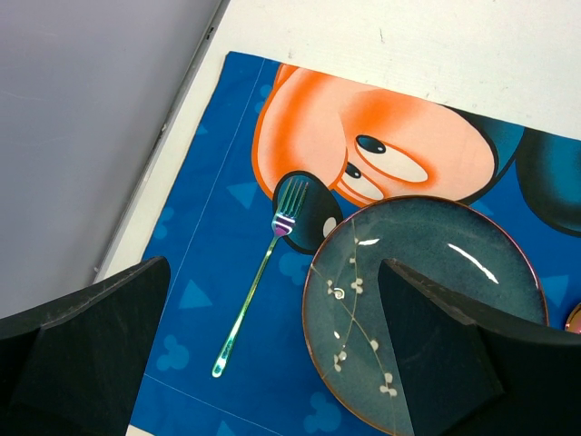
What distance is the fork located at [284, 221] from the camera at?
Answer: approx. 36.7 centimetres
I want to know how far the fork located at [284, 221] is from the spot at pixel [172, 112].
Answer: approx. 21.2 centimetres
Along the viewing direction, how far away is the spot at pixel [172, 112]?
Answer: approx. 44.4 centimetres
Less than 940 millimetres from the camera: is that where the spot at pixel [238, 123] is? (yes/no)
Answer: yes
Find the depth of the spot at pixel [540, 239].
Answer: approx. 33.9 centimetres
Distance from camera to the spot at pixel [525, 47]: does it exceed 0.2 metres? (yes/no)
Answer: yes
